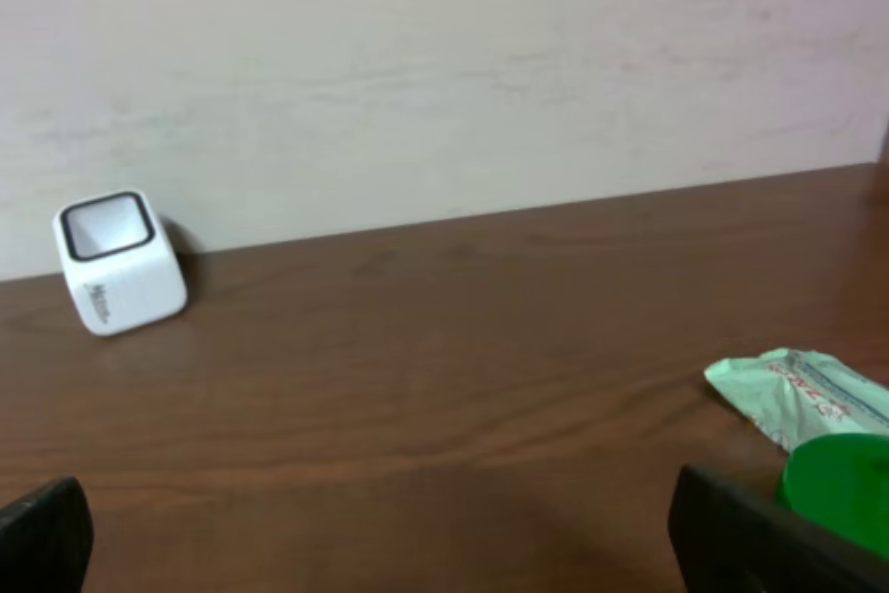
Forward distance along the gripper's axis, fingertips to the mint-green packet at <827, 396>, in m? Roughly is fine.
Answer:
around 0.18 m
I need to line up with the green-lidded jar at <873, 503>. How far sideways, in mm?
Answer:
right by 161 mm
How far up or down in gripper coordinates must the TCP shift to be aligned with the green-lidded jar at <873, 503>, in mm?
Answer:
down by 60 mm
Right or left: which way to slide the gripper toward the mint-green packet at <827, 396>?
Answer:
right
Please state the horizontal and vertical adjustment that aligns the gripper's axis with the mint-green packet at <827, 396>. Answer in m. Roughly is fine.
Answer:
right by 0.23 m, down by 0.09 m
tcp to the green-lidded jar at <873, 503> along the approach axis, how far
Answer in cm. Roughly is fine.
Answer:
around 7 cm
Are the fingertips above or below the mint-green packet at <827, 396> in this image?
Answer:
below
